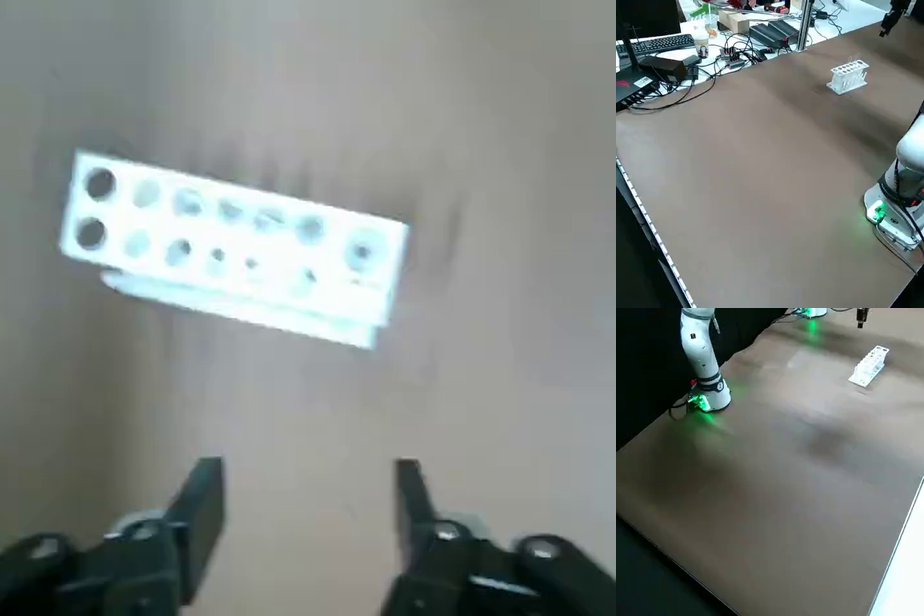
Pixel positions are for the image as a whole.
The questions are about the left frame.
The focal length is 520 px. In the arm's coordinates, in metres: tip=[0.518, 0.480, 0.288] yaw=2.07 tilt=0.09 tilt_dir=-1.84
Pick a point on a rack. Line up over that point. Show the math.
Rack: pixel (233, 249)
Spot straight below the gripper: (351, 347)
Gap right in the image ≈ -0.077 m
Gap up in the image ≈ 0.078 m
Image right, in the arm's axes = (cos(yaw), sin(yaw)) = (cos(2.07), sin(2.07)) = (-0.479, 0.878)
Image up, in the arm's axes = (-sin(yaw), cos(yaw)) = (-0.878, -0.479)
Move = gap right × image right + gap up × image up = -0.077 × (-0.479, 0.878) + 0.078 × (-0.878, -0.479) = (-0.032, -0.105) m
New position = tip + move = (0.518, 0.480) + (-0.032, -0.105) = (0.486, 0.375) m
Length of the move = √((-0.032)² + (-0.105)²) = 0.110 m
Lined up to begin with (within 0.02 m)? 0.110 ≥ 0.02, so no
